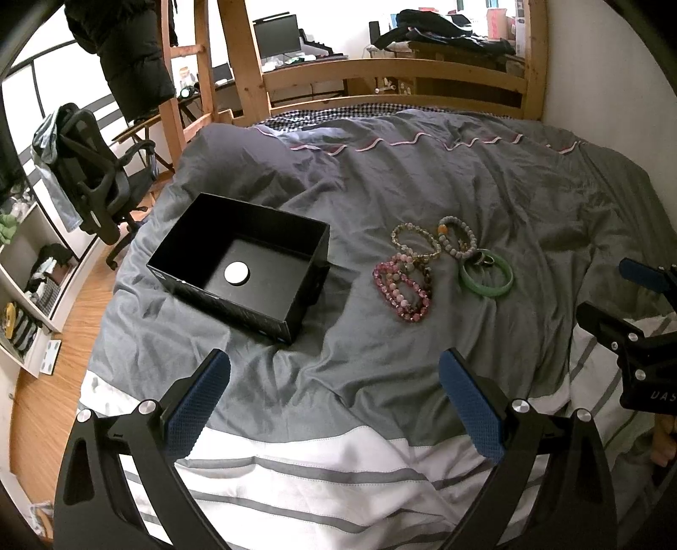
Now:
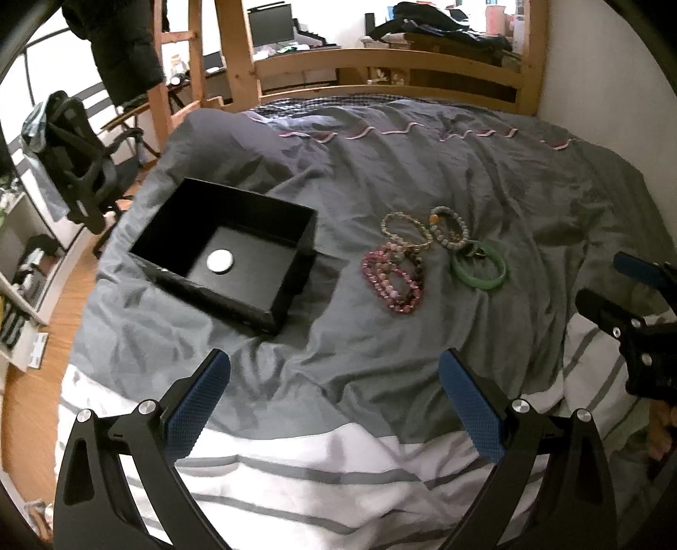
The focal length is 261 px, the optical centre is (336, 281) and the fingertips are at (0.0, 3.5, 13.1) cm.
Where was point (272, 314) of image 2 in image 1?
[287, 324]
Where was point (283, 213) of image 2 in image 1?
[296, 227]
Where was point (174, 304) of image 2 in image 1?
[192, 315]
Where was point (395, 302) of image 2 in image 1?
[405, 311]
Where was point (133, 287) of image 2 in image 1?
[151, 298]
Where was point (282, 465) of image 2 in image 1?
[296, 466]
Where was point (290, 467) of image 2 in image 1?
[304, 468]
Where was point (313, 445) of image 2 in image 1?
[326, 447]
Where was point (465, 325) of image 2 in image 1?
[473, 333]
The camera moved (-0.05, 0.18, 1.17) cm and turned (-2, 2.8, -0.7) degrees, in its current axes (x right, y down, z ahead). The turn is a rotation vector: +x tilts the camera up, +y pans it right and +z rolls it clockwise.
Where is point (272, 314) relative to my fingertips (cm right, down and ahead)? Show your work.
Same point in image 1: (287, 324)
Lens distortion: small
With the camera's turn undone = (287, 324) rotated by (2, -2.8, 0.7) degrees = (273, 314)
Disparity in x = 273 - 272 = 1 px, too small to triangulate
Depth by eye ≈ 20.4 cm
Right of the camera ≈ -5.1 cm
Down from the camera ≈ 2.7 cm
Offset = (right, down, depth) - fingertips = (-5.1, 2.7, 20.4) - (0.0, 3.5, 13.1) = (-5.1, -0.8, 7.3) cm
Would closing now pinch that exact spot? no
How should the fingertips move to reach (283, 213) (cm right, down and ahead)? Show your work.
Same point in image 1: (296, 227)
Lens distortion: small
With the camera's turn undone = (296, 227) rotated by (2, -2.8, 0.7) degrees = (283, 216)
Disparity in y = 216 - 213 = 3 px, too small to triangulate
Depth by eye ≈ 26.6 cm
Right of the camera ≈ -5.6 cm
Down from the camera ≈ -7.1 cm
Offset = (right, down, depth) - fingertips = (-5.6, -7.1, 26.6) - (0.0, 3.5, 13.1) = (-5.6, -10.6, 13.5) cm
Would closing now pinch that exact spot? no
